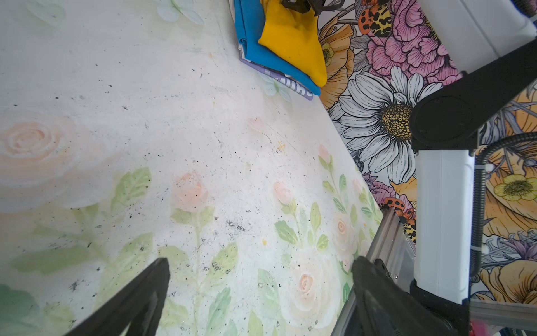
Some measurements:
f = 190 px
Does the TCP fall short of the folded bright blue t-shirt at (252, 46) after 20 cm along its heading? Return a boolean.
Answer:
True
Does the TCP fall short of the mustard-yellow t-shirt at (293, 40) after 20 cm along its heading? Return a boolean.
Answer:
True
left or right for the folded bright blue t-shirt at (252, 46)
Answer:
left
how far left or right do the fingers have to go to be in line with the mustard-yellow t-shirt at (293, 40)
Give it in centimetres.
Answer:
6.9 right
